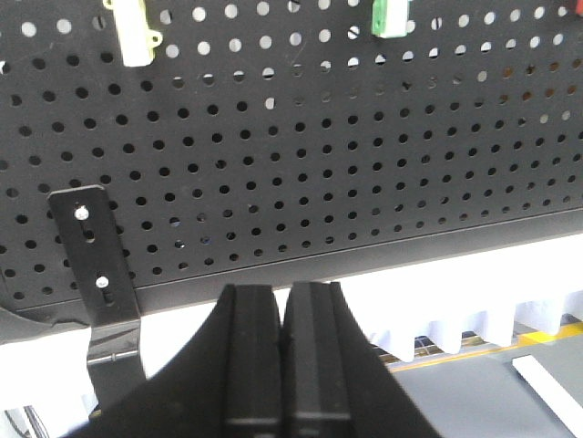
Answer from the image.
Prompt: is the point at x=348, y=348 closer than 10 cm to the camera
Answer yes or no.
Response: yes

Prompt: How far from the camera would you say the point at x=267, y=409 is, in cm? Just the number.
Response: 7.0

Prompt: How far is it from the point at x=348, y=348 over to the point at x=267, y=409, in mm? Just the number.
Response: 21

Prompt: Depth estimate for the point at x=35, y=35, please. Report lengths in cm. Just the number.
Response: 21.8

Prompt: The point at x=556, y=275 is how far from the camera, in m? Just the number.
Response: 0.325

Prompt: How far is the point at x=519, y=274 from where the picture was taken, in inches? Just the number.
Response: 12.7

